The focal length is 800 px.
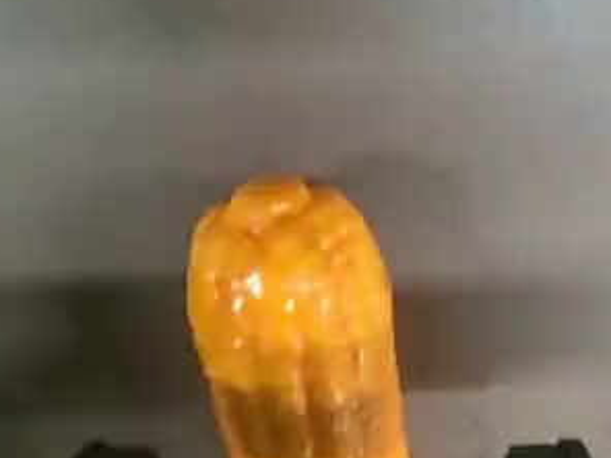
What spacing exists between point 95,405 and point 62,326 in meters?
0.025

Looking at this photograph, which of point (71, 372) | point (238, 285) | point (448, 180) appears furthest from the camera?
point (71, 372)

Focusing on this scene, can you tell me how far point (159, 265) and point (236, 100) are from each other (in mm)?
49

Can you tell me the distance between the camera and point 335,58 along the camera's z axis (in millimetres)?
189

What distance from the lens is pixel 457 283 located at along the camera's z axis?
208 mm

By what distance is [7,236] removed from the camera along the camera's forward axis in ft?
0.695

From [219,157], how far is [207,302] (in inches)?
1.62

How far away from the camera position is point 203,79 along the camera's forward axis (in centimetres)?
19.4

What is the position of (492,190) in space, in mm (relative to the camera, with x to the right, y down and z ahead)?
(47, -10, 198)

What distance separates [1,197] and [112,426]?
0.071 meters

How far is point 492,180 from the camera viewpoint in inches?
7.76

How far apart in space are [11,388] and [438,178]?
130mm

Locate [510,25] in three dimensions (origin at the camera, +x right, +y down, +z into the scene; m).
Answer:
(0.048, -0.048, 0.183)

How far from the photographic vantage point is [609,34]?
182mm

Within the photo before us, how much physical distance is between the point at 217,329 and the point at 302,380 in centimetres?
2.1

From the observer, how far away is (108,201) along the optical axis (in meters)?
0.206

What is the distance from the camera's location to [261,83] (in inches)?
7.59

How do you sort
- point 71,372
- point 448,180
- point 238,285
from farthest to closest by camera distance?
point 71,372 → point 448,180 → point 238,285

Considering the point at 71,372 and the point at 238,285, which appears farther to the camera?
the point at 71,372

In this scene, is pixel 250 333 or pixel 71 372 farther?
pixel 71 372

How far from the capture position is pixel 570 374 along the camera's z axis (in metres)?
0.215

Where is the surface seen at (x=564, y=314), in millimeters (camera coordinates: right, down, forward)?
(70, 23, 209)
